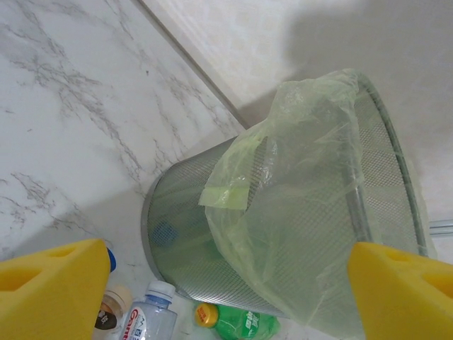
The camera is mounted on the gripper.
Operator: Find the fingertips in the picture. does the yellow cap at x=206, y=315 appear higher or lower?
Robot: Lower.
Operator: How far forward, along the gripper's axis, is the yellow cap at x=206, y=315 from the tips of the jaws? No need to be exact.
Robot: About 15 centimeters.
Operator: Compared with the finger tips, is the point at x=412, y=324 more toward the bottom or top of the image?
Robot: Bottom.
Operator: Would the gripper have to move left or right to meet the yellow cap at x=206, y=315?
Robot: Left.
